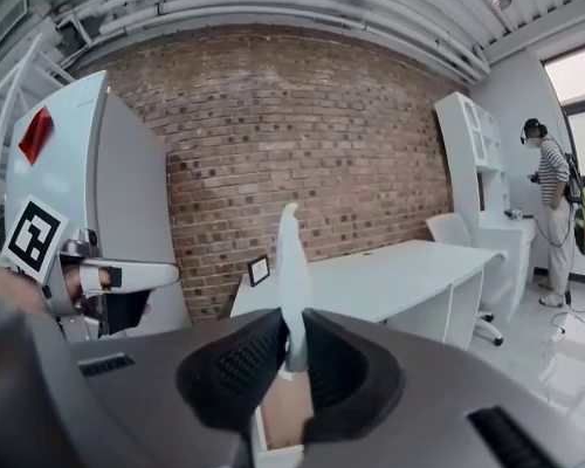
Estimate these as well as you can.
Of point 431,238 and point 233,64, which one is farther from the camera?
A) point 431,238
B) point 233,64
A) point 431,238

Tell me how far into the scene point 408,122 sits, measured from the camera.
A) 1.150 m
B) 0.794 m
A) 1.150 m

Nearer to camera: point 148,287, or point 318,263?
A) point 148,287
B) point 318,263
A) point 148,287

